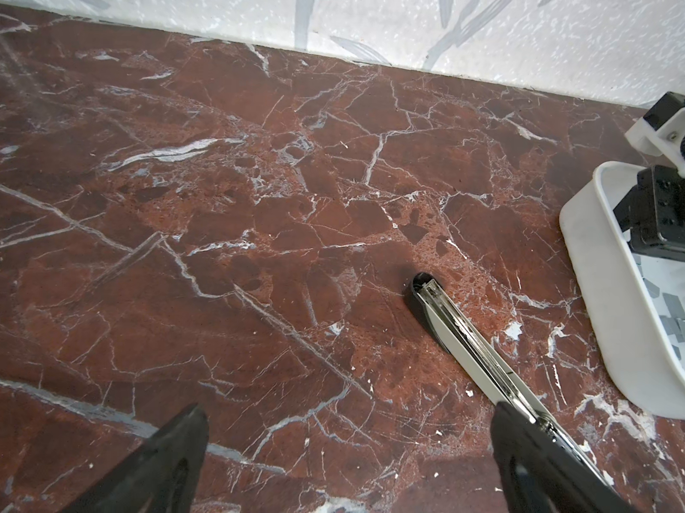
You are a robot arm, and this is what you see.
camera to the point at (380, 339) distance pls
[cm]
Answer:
24.9 centimetres from the camera.
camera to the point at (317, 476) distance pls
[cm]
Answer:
20.0 centimetres from the camera.
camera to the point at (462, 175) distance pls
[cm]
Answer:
35.5 centimetres from the camera.
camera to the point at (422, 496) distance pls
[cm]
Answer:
20.6 centimetres from the camera.
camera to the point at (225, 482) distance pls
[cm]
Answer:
19.1 centimetres from the camera.
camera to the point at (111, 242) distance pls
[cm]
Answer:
24.3 centimetres from the camera.
